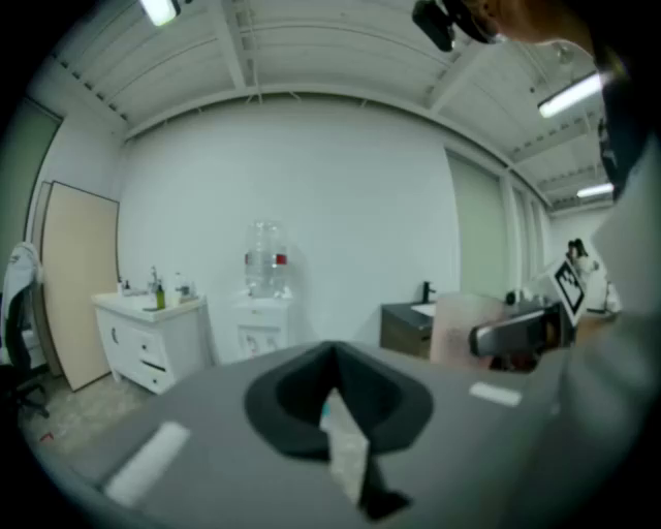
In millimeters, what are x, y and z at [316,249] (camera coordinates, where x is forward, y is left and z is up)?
(1140, 108, 104)

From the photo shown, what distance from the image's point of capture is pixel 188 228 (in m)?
0.99

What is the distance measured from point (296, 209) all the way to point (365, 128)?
108.8 cm

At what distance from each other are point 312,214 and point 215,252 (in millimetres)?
803

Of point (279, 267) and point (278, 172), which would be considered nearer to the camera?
point (279, 267)

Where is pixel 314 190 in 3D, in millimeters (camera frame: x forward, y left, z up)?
(1144, 130, 570)

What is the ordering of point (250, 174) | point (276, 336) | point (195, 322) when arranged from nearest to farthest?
point (276, 336)
point (195, 322)
point (250, 174)

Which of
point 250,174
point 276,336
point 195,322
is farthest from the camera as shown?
point 250,174

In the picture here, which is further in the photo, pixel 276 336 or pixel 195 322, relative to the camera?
pixel 195 322

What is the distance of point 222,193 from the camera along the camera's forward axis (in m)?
1.04

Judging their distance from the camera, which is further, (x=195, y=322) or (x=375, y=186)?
(x=375, y=186)

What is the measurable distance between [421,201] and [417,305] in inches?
37.08

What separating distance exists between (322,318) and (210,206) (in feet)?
4.15

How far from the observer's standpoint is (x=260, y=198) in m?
1.08

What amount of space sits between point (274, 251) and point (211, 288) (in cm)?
69.5

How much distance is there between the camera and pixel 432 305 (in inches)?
43.03

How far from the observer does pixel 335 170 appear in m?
1.17

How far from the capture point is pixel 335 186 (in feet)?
3.83

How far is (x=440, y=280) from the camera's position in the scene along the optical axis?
1298 mm

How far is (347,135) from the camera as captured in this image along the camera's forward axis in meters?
1.20

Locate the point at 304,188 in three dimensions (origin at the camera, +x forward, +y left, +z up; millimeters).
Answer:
(1133, 210, 585)

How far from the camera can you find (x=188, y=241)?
0.99 m

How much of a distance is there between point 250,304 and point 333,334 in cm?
68.0
